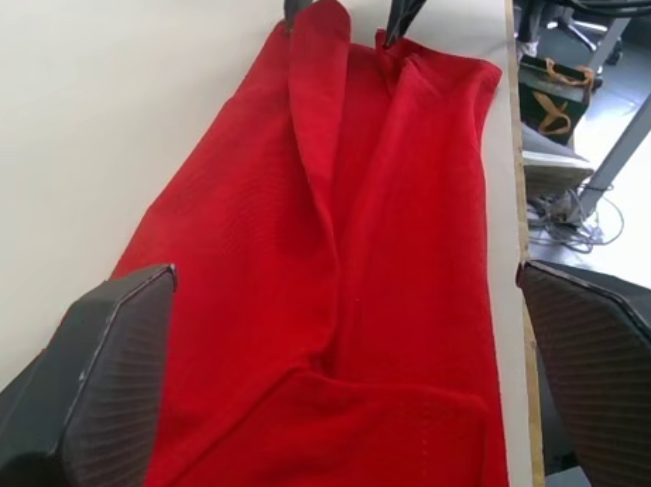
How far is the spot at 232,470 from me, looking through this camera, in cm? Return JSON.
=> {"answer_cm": 14.4}
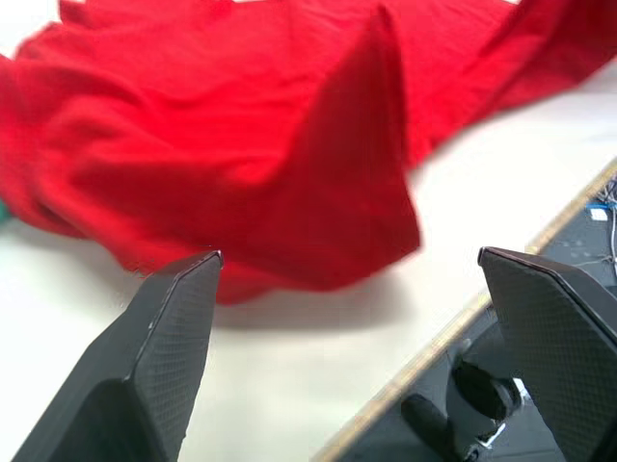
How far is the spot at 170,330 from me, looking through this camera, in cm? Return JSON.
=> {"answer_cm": 6.8}
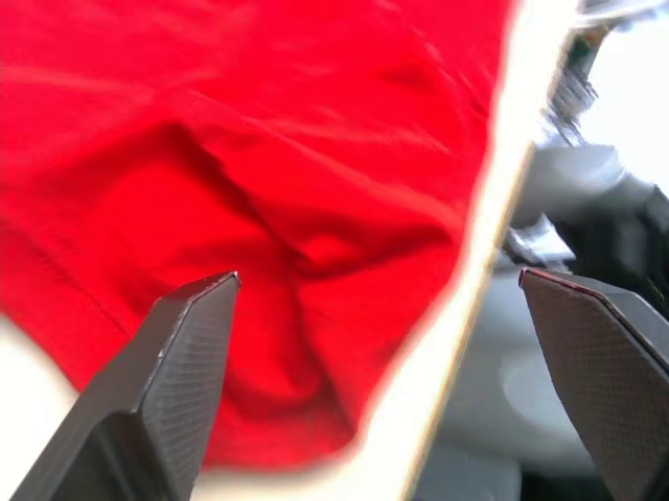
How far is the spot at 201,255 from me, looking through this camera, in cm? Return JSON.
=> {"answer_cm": 12.1}
